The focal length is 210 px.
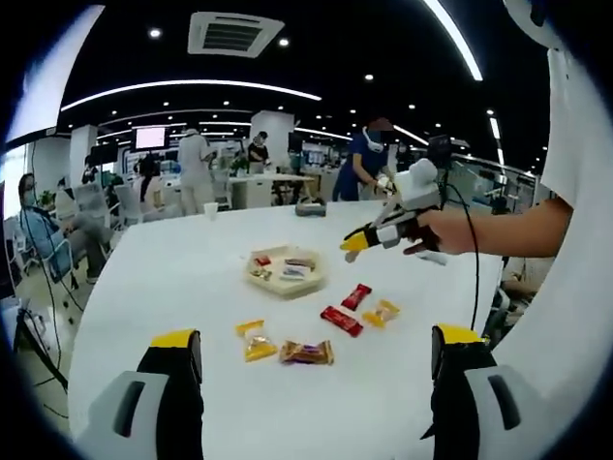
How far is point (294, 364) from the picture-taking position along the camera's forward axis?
26.1 cm

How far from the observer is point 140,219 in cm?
144.0

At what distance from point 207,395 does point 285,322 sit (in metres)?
0.195

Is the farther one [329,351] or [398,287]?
[398,287]

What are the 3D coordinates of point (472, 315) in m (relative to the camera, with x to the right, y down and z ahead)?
(0.394, 0.201, 0.338)

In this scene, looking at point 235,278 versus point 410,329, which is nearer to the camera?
point 410,329

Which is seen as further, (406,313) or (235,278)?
(235,278)

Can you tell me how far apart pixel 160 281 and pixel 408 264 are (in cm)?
70.0

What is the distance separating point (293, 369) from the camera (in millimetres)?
253

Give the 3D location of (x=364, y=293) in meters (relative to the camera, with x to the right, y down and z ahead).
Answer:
(0.128, 0.141, 0.427)

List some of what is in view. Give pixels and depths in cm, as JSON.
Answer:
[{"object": "yellow-orange candy", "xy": [382, 313], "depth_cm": 37.5}, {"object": "cream hexagonal tray", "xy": [285, 270], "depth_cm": 49.4}, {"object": "yellow candy", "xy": [256, 340], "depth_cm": 29.8}, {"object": "brown-and-purple wrapped bar", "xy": [307, 352], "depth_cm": 27.3}, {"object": "red bar", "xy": [342, 322], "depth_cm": 34.3}]

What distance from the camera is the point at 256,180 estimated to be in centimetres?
243.0

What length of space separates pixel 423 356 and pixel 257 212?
901mm

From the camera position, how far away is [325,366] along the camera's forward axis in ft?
0.853

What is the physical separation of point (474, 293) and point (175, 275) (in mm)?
808

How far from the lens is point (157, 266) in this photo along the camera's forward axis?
46.2 cm

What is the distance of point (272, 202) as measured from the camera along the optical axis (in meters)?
2.752

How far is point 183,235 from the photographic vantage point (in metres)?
0.667
